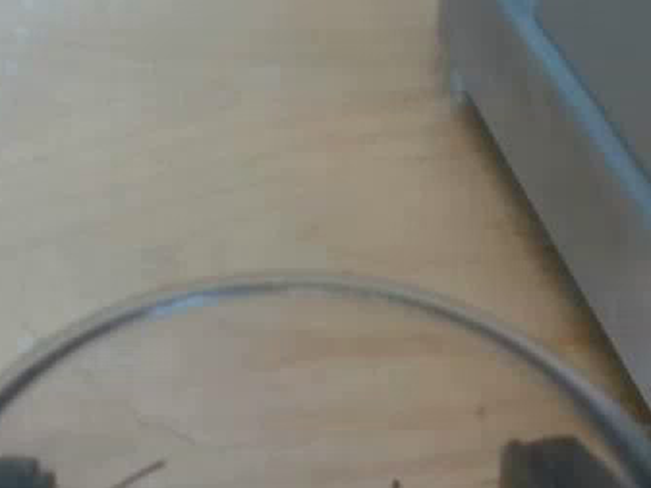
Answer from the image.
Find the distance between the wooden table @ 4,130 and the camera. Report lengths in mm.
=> 311 mm.
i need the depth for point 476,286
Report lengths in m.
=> 0.266 m.
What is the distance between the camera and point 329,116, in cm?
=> 31.9 cm.
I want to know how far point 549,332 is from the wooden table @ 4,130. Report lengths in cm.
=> 15.4 cm.
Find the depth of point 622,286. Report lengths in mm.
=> 218 mm.
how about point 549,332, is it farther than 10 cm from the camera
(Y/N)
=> Y.
